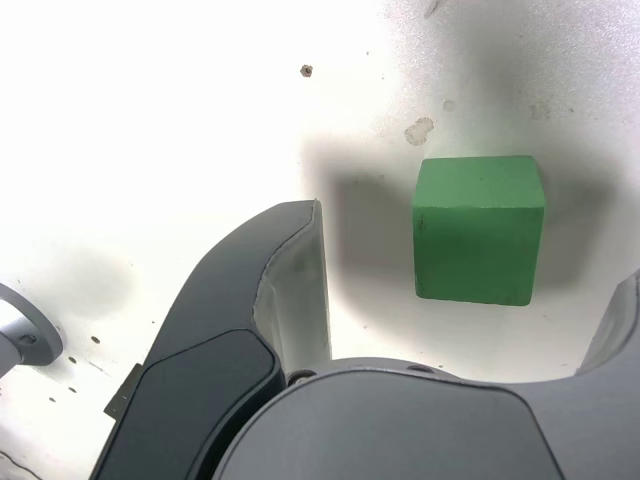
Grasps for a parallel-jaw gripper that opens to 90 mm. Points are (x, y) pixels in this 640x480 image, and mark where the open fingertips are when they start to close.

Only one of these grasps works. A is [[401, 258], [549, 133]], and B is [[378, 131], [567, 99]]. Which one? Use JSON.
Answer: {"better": "A", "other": "misses"}

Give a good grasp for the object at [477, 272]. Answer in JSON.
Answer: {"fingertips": [[393, 213], [562, 214]]}

